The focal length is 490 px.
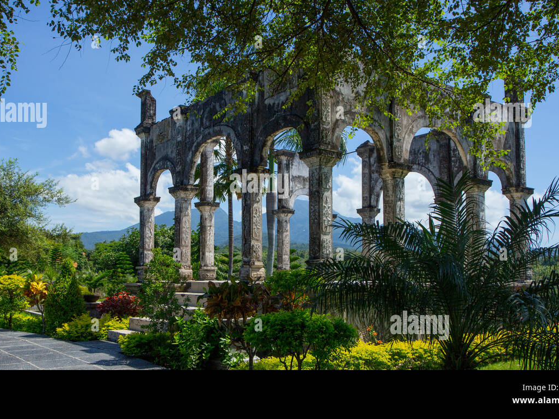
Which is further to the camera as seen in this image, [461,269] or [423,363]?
[423,363]

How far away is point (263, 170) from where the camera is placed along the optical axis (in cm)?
1260

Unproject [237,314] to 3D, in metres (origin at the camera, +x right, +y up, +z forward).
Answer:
(-0.68, -1.67, 7.81)

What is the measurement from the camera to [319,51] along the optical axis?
8.36m

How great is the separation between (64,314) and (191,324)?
5.88 metres

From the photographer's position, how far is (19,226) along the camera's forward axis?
2184cm

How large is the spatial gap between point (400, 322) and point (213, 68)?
5321 millimetres

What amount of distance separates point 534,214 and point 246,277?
275 inches

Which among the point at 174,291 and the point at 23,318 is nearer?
the point at 174,291

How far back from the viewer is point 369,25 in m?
8.11

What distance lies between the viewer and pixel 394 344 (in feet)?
30.3

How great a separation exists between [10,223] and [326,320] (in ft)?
65.7

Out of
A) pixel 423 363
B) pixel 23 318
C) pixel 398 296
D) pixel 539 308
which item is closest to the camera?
pixel 539 308

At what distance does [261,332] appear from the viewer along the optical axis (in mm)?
6566

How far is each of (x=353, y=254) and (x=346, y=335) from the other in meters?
1.37

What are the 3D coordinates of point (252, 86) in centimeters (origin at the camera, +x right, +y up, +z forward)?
(-55, 253, 1017)

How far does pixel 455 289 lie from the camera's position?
694 cm

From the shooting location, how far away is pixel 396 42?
29.0ft

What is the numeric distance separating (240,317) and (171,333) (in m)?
1.44

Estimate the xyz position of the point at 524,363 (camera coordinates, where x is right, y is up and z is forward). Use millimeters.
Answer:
(3059, -1926, 6289)

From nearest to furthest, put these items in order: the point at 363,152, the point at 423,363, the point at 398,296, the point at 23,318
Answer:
1. the point at 398,296
2. the point at 423,363
3. the point at 23,318
4. the point at 363,152

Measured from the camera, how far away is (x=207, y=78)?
8867 mm

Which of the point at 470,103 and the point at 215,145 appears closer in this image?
the point at 470,103
